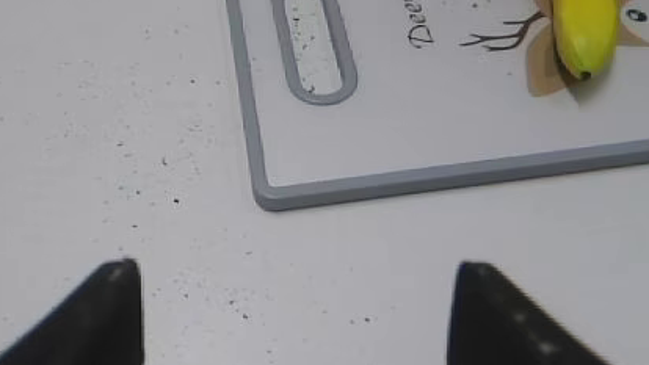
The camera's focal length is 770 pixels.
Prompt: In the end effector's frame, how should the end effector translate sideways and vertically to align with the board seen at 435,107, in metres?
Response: Right by 0.077m, down by 0.066m.

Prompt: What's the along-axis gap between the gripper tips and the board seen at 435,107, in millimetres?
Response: Roughly 282mm.

